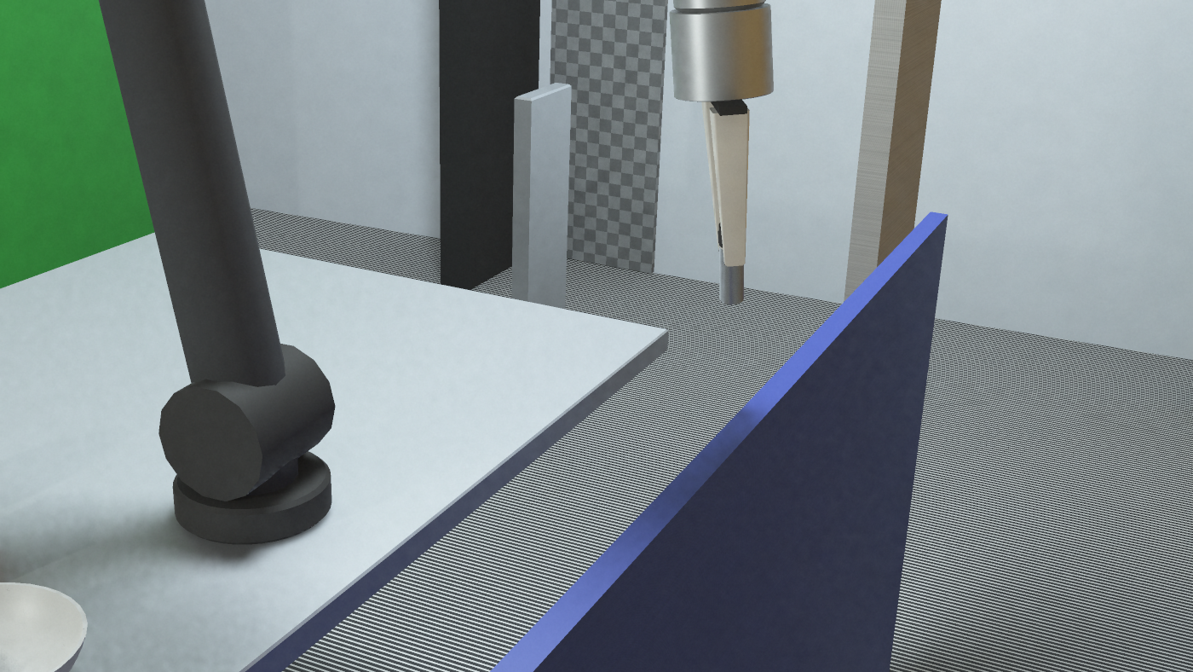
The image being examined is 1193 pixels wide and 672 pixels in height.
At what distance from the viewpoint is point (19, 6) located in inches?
107.59

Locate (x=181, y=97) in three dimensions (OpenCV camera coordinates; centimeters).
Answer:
(-33.8, -19.4, 115.9)

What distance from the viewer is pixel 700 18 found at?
97.0 cm

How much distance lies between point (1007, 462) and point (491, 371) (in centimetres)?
180.3

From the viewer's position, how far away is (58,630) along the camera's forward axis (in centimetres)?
106.9

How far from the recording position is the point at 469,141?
3.868 metres

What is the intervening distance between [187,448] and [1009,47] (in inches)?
114.32

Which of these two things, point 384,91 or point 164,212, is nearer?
point 164,212

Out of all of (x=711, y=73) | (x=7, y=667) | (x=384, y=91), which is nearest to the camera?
(x=711, y=73)

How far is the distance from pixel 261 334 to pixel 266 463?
111 mm

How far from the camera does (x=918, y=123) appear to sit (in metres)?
1.914

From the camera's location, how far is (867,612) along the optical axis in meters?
1.600

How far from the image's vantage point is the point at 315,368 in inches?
51.16

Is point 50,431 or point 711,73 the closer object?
point 711,73

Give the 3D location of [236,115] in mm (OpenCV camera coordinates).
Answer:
(-1166, -714, 4612)

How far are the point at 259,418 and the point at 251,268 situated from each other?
12.9cm

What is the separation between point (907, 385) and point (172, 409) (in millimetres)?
784

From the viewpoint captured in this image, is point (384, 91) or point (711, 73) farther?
point (384, 91)

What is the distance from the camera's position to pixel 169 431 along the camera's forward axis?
1242 millimetres

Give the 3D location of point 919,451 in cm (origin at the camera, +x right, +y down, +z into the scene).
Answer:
(71.4, 25.5, 314.2)

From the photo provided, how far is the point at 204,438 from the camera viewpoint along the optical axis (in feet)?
4.034

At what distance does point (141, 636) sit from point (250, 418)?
0.656 feet

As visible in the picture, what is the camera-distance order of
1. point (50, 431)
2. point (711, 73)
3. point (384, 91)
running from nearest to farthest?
point (711, 73) → point (50, 431) → point (384, 91)
